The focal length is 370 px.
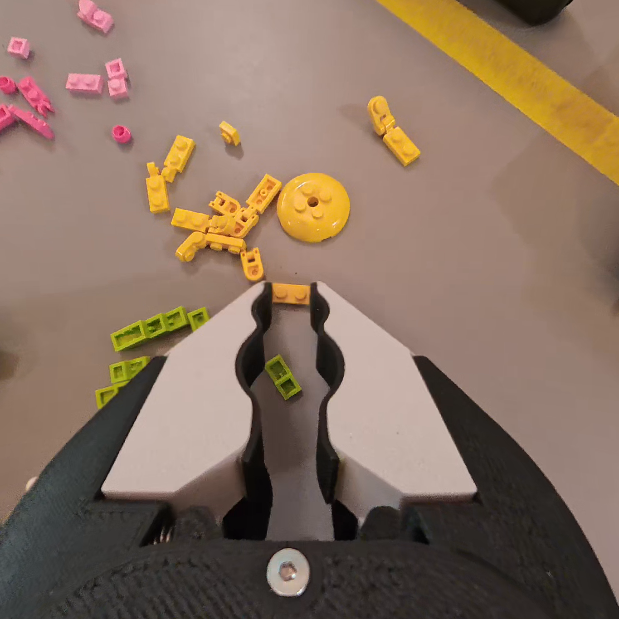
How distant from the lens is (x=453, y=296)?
15.5cm

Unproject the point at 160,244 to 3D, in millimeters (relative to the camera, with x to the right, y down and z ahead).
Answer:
(-68, -29, 162)

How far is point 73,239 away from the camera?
0.163 metres

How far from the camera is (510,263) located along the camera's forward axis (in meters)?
0.157

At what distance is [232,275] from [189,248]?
0.021m

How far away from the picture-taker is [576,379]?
0.147m

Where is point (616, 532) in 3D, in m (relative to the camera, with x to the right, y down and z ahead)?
(0.111, 0.082, 0.137)

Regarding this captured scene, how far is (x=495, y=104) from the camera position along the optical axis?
0.170 m

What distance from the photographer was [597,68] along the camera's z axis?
17.2 centimetres

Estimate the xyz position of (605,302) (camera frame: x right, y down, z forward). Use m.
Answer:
(0.118, -0.002, 0.153)

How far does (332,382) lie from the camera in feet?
0.342

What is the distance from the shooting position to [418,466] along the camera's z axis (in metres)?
0.068

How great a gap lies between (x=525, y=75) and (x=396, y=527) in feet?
0.649

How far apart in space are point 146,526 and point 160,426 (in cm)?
2.1

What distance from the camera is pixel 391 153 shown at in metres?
0.167
